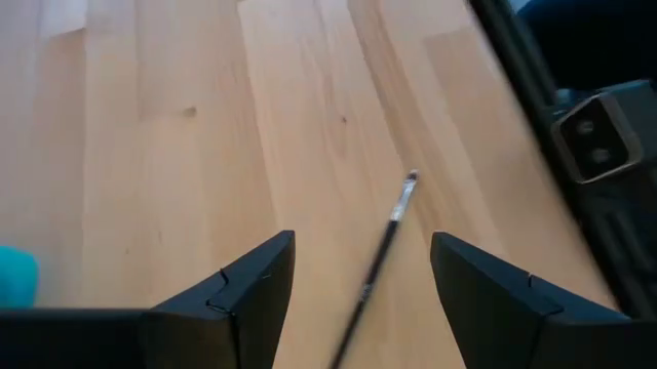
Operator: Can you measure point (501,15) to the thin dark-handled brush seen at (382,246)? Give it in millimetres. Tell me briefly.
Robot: It's about 206 mm.
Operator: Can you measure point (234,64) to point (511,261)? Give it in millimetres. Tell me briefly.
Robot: It's about 253 mm.
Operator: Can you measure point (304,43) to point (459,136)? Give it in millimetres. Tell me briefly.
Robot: It's about 145 mm.
